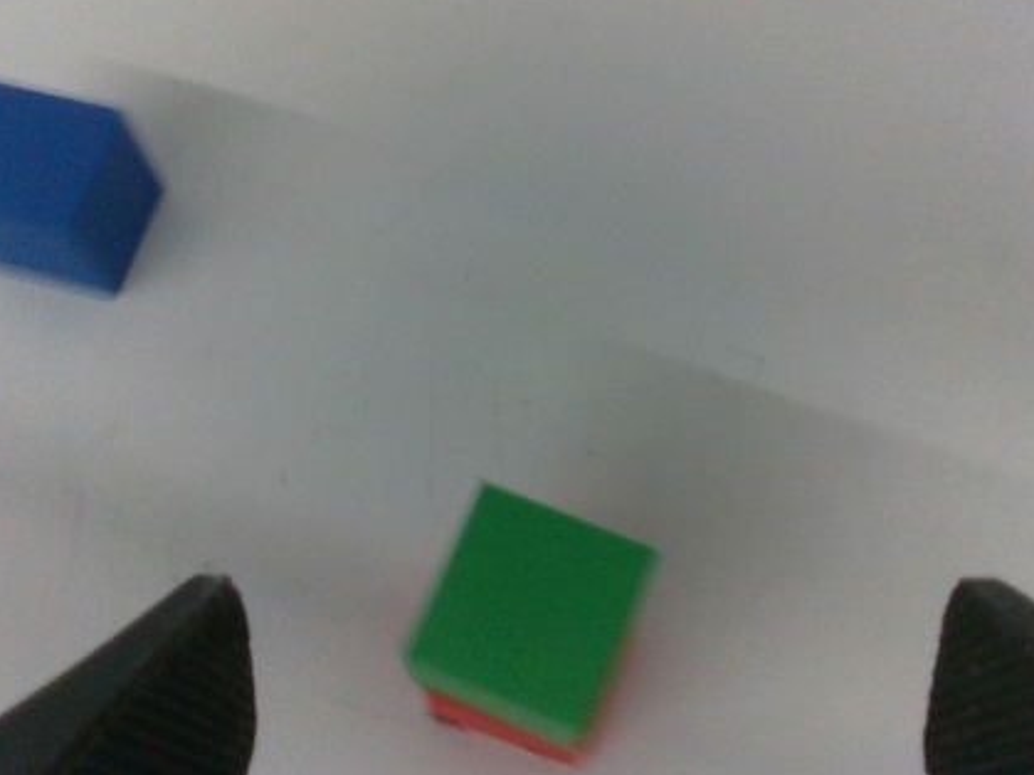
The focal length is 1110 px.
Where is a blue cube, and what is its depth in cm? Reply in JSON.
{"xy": [48, 188], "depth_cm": 38.0}
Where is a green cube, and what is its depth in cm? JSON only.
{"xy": [519, 633], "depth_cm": 27.1}
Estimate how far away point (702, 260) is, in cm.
43.2
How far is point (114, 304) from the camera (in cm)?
41.4
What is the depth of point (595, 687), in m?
0.268
